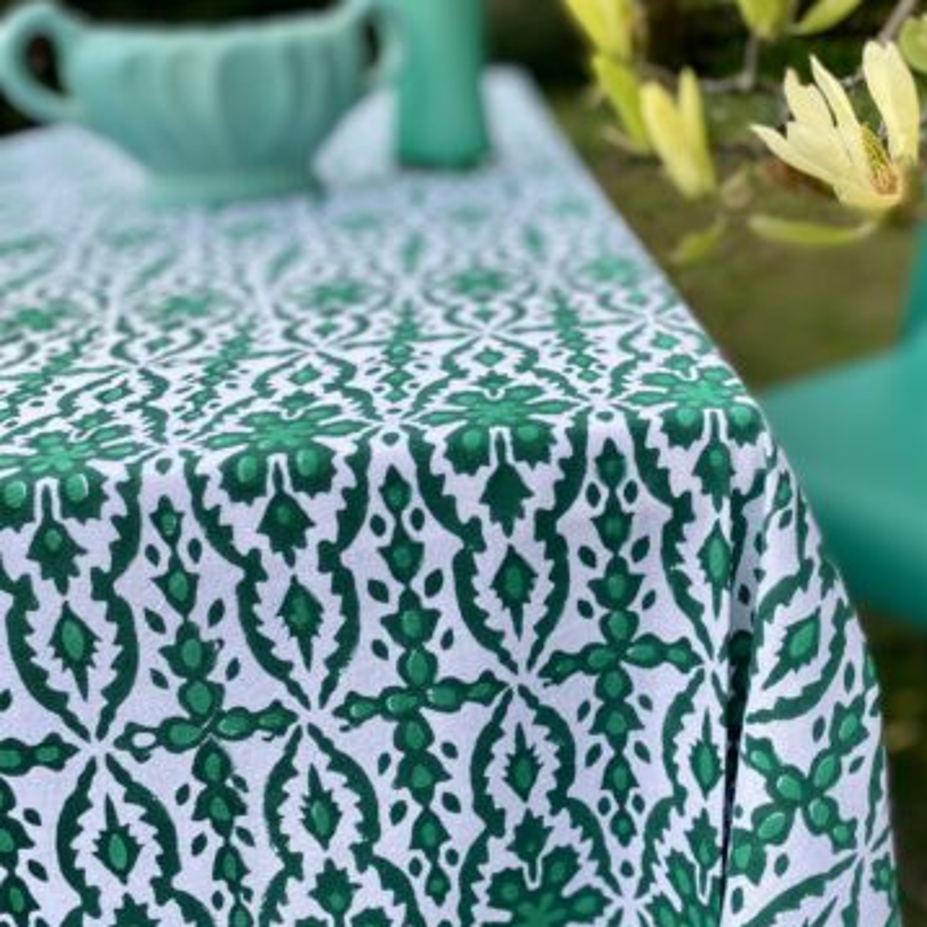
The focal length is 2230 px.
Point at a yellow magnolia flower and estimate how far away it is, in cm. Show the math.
Pixel: (853, 141)
Edges: (863, 213), (871, 40)
Size in the image = sqrt((871 - 863)^2 + (213 - 40)^2) = 173 px
Physical size: about 7.5 cm
Distance = focal length * physical size / size in the image = 2230 * 7.5 / 173 = 96.7 cm
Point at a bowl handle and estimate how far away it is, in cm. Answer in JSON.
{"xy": [387, 29], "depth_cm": 152.1}
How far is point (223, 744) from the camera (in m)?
0.988
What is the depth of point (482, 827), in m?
1.010
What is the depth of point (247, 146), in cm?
139.3
